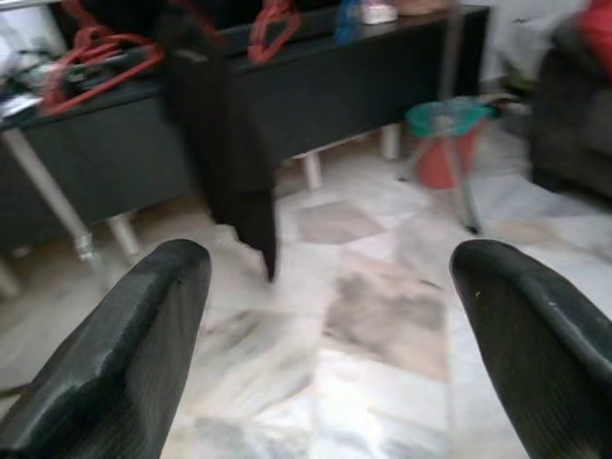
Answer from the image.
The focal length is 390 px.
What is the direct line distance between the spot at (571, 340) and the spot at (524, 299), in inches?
Approximately 0.5in.
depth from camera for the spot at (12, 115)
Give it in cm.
Estimated at 91.3cm.
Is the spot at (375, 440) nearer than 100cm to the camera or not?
yes
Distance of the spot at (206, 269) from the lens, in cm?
Approximately 9.7cm.
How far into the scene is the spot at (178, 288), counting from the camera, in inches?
Estimated at 3.0in.
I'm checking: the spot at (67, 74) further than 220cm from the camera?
no
